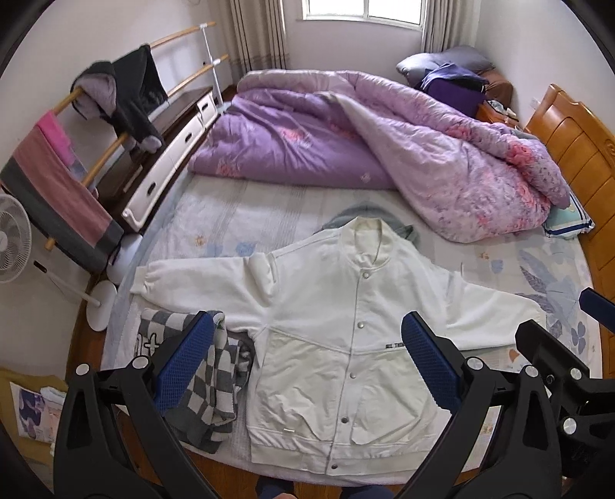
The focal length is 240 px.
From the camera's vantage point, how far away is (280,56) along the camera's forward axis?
2.075 meters

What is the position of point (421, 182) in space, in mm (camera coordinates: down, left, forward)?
(-206, -364, 669)

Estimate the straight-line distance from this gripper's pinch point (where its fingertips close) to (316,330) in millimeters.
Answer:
436

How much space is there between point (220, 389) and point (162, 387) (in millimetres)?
427

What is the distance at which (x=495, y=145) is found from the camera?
611mm

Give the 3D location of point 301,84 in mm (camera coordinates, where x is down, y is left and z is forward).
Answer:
(-792, 27, 949)

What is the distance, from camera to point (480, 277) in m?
0.588

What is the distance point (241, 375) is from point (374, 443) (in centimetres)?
34.8

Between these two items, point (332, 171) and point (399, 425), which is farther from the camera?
point (332, 171)

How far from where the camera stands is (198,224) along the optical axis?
72.4 cm

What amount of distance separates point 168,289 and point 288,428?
49.2 centimetres

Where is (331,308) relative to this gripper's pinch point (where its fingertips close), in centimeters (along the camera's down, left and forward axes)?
(11.3, -6.0, 43.0)

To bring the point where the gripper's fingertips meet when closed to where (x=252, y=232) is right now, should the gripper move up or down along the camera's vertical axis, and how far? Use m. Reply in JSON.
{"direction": "up", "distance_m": 0.080}

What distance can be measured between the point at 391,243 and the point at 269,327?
391mm

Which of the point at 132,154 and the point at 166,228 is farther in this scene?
the point at 132,154

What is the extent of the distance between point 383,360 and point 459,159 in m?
0.680

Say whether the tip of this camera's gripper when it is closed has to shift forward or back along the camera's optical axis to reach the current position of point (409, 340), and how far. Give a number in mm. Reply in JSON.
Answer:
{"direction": "back", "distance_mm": 28}

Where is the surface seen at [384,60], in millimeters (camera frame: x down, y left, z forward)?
(-2154, -888, 1973)

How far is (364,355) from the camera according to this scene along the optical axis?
49.4cm

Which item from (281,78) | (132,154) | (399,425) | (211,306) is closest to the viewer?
(399,425)

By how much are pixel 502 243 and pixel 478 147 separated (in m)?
0.374

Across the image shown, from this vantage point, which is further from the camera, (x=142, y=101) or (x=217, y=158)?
(x=142, y=101)

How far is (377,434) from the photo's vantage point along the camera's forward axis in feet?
1.262

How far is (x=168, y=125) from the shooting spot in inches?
53.68

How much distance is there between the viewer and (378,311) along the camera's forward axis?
0.546 m

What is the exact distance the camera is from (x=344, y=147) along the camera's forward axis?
77.6 cm

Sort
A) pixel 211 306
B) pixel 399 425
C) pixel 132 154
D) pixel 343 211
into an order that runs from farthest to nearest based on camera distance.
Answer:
pixel 132 154
pixel 343 211
pixel 211 306
pixel 399 425
